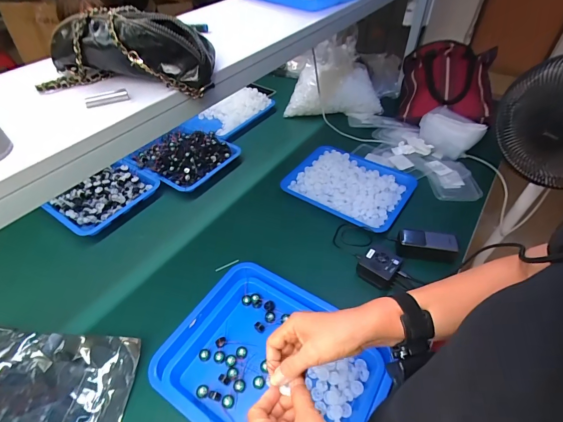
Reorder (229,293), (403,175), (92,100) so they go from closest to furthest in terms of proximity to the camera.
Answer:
(92,100)
(229,293)
(403,175)

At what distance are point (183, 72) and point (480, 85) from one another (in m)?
1.072

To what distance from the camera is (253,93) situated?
1109 millimetres

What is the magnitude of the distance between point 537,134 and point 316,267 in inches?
23.89

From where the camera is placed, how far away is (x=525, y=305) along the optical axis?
26.0 centimetres

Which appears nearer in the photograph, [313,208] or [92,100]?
[92,100]

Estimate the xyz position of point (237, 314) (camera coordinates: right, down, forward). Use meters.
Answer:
(-0.091, 0.215, 0.645)

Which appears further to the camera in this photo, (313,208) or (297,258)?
(313,208)

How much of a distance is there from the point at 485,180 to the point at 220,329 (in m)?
0.908

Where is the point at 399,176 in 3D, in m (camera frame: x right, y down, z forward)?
(0.344, -0.101, 0.900)

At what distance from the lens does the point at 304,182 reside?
0.911m

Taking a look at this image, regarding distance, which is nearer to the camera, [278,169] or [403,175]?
[403,175]

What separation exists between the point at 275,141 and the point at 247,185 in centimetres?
19.3

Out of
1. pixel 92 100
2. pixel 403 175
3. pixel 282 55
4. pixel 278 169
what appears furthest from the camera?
pixel 278 169

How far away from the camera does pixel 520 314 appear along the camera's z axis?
0.260m

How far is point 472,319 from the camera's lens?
28.4 cm

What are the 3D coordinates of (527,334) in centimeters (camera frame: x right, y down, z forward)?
(20.0, 10.0, 25.1)

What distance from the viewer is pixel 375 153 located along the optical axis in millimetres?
997

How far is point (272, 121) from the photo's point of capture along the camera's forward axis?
1.096 metres

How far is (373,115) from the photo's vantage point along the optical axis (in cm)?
110.9

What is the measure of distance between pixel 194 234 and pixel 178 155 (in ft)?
0.794

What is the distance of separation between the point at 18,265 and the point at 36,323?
0.144m

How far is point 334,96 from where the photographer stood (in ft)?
3.455
